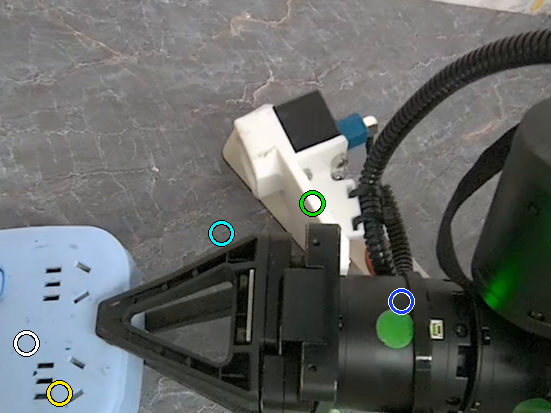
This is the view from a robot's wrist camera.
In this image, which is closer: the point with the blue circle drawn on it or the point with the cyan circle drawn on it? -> The point with the blue circle drawn on it, I think.
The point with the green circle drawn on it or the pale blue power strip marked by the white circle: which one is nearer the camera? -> Closer: the pale blue power strip marked by the white circle
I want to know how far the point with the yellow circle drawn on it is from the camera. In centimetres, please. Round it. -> That's 23 cm.
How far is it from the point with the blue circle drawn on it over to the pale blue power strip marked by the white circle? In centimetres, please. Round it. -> They're about 16 cm apart.
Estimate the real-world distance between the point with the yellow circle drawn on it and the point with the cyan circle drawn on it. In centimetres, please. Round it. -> 17 cm or so.
